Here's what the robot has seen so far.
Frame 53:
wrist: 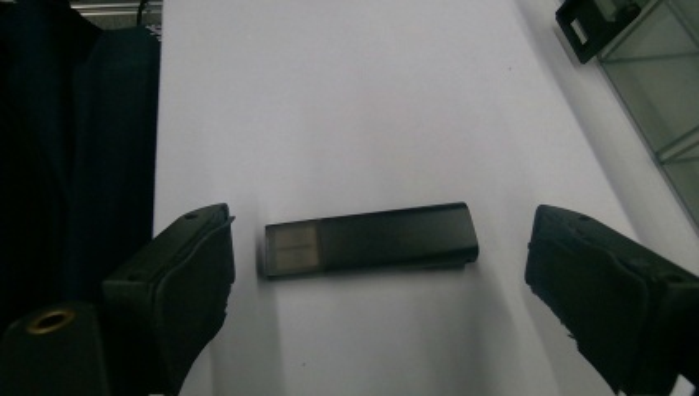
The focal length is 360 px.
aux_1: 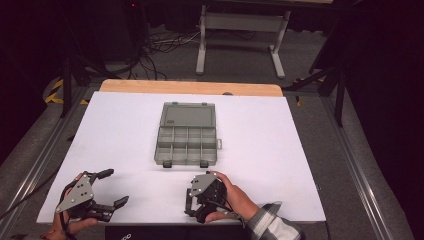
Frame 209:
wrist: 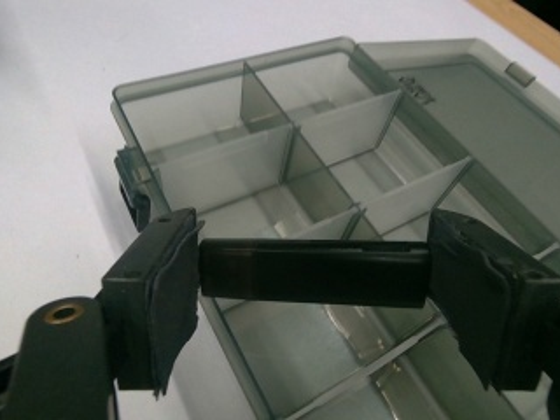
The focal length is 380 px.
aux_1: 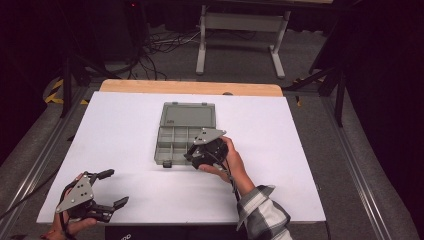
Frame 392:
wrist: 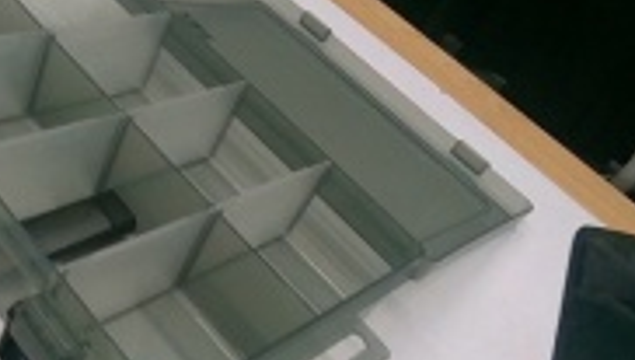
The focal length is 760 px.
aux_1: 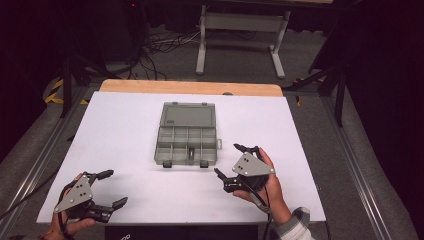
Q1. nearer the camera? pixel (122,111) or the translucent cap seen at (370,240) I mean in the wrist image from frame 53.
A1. the translucent cap seen at (370,240)

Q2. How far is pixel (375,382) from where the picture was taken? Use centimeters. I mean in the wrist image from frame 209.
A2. approx. 14.9 centimeters

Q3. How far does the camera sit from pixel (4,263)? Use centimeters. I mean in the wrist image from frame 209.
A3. approx. 15.7 centimeters

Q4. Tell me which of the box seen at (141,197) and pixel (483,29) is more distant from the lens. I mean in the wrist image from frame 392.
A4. pixel (483,29)

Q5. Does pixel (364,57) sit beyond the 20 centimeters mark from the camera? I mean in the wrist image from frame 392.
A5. yes

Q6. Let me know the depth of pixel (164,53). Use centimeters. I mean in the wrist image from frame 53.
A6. approx. 13.6 centimeters

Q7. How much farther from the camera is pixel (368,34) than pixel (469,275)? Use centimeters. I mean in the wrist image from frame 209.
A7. approx. 22.5 centimeters

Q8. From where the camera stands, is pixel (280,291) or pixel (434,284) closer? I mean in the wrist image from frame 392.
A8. pixel (280,291)

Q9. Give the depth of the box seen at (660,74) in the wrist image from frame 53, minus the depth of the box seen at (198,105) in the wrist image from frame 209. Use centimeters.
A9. -6.4 centimeters

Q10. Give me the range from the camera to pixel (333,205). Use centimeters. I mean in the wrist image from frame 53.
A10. approx. 11.7 centimeters

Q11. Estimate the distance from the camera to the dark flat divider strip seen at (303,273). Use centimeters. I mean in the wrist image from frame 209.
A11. approx. 8.6 centimeters

